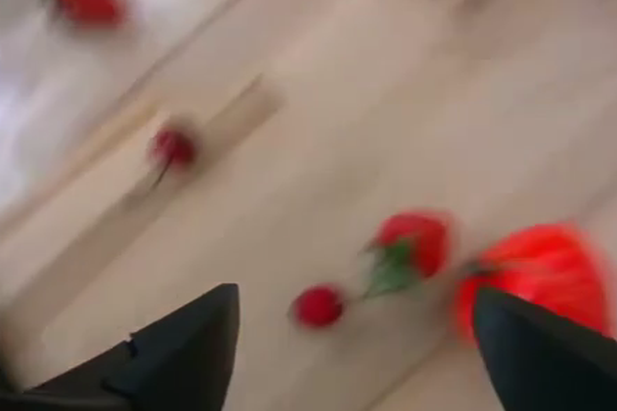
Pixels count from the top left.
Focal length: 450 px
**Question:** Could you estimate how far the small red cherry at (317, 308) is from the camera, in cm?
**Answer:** 21.2 cm

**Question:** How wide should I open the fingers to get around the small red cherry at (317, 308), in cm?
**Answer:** 2.4 cm

